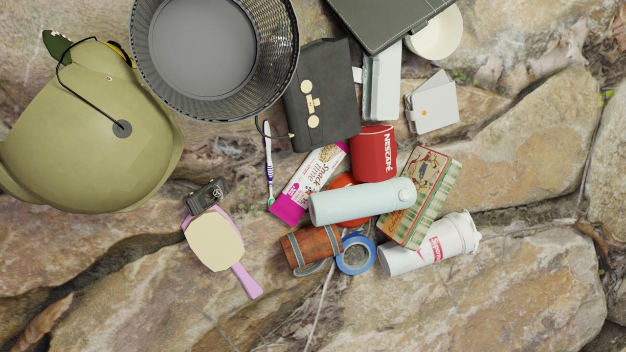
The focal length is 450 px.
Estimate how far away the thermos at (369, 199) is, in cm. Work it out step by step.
Edge pixels: (309, 211), (416, 190)
True size parallel to the image plane ~ 21.2 cm
Size in the image = sqrt((416 - 309)**2 + (211 - 190)**2) = 109 px
Depth = focal length * true size / size in the image = 450 * 21.2 / 109 = 87.5 cm
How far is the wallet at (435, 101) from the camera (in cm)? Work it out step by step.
Edge pixels: (438, 70), (438, 129)
True size parallel to the image plane ~ 12.0 cm
Size in the image = 129 - 70 = 59 px
Depth = focal length * true size / size in the image = 450 * 12.0 / 59 = 91.5 cm
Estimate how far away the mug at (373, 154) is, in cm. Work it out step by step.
Edge pixels: (373, 124), (373, 182)
True size parallel to the image plane ~ 11.6 cm
Size in the image = 182 - 124 = 58 px
Depth = focal length * true size / size in the image = 450 * 11.6 / 58 = 90.0 cm
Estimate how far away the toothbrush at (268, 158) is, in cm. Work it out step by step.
Edge pixels: (266, 120), (272, 204)
True size parallel to the image plane ~ 16.3 cm
Size in the image = sqrt((272 - 266)**2 + (204 - 120)**2) = 84 px
Depth = focal length * true size / size in the image = 450 * 16.3 / 84 = 87.3 cm
